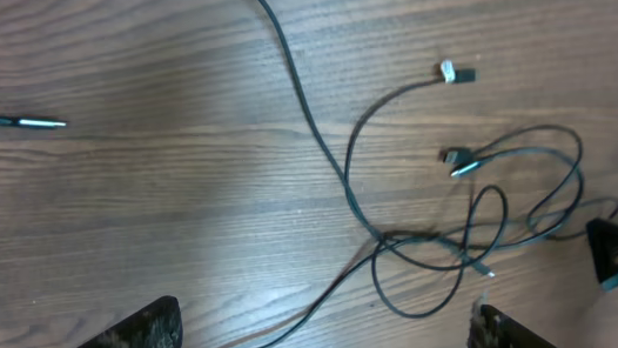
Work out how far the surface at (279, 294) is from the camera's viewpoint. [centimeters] 38 cm
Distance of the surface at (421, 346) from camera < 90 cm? yep
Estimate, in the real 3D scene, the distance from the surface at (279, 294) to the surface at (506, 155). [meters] 0.28 m
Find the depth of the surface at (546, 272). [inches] 17 in
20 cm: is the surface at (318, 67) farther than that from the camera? yep
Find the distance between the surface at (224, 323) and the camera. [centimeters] 38 cm
